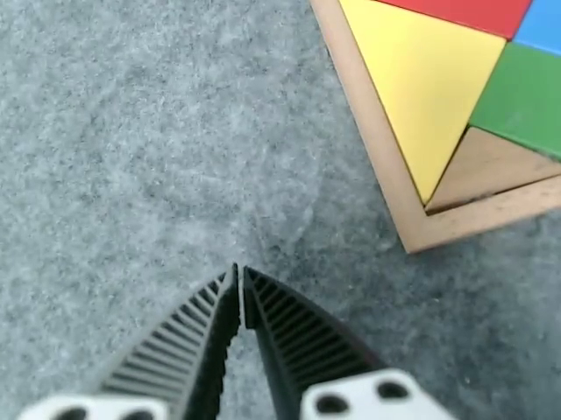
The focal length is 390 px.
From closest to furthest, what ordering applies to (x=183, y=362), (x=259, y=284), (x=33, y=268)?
1. (x=183, y=362)
2. (x=259, y=284)
3. (x=33, y=268)

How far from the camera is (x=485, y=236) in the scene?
5.43 inches

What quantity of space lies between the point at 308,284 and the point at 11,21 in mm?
217

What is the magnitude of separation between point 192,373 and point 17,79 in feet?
0.643

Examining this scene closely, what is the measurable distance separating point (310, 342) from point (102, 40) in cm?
18.2

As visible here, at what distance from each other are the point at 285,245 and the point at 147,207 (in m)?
0.063

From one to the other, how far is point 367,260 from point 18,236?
153 millimetres

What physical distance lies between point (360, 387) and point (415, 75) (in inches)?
4.62

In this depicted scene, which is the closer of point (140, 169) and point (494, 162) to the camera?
point (494, 162)

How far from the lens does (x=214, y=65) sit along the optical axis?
0.179m

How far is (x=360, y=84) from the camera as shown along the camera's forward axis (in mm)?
153

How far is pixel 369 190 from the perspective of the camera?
0.492 ft

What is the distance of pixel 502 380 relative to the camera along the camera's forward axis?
12.7cm

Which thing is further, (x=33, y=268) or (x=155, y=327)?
(x=33, y=268)

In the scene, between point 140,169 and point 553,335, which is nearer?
point 553,335

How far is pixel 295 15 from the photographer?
0.579 ft

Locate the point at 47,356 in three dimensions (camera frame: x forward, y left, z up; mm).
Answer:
(162, 95, -60)

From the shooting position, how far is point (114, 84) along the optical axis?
188mm

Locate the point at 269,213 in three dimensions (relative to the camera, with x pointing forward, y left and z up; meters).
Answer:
(0.157, 0.004, -0.001)

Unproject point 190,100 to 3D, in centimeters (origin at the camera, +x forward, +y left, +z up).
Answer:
(17.7, 4.0, 5.0)

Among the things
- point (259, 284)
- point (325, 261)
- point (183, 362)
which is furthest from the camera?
point (325, 261)

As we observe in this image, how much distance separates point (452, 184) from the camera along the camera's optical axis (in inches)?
5.35

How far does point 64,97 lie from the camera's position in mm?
192
